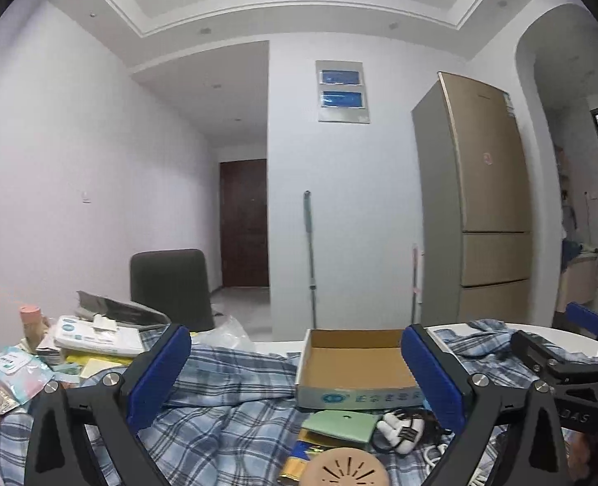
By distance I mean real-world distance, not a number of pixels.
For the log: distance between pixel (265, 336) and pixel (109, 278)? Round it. 150 cm.
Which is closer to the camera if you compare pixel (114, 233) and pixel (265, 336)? Pixel (114, 233).
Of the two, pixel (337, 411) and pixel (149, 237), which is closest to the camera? Pixel (337, 411).
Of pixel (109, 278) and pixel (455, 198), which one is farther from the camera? Pixel (109, 278).
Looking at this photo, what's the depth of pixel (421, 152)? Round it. 136 cm.
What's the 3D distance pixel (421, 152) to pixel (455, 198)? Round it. 48 cm.
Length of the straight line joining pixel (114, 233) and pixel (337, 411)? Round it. 205 cm.
